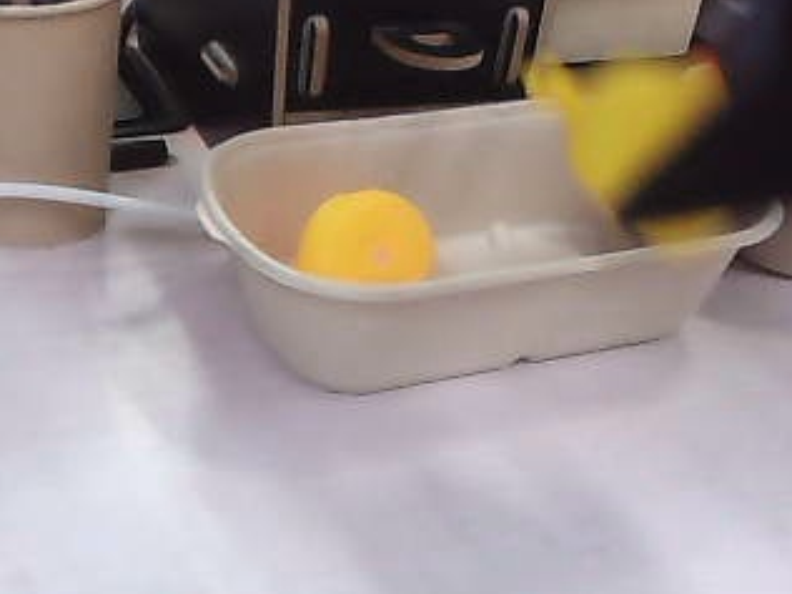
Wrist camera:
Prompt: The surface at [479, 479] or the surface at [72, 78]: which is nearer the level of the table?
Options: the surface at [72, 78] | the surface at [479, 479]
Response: the surface at [479, 479]

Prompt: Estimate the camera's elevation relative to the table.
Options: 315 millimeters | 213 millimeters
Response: 213 millimeters

